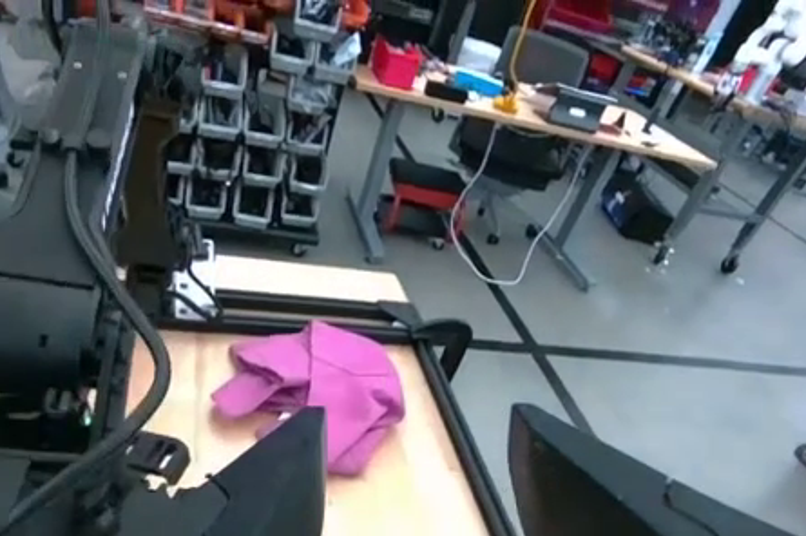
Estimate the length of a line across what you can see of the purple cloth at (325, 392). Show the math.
Physical size ≈ 21.7 cm
Opposite edges: (234, 345), (390, 426)
Size in pixels = sqrt((390 - 234)^2 + (426 - 345)^2) = 176 px
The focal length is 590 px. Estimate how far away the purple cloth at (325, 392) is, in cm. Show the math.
Depth = focal length * physical size / size in pixels = 590 * 21.7 / 176 = 72.7 cm
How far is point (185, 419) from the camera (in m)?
0.635
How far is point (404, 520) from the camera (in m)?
0.605
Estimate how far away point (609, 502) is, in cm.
6.9
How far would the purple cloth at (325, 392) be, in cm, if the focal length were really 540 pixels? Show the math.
Depth = focal length * physical size / size in pixels = 540 * 21.7 / 176 = 66.6 cm
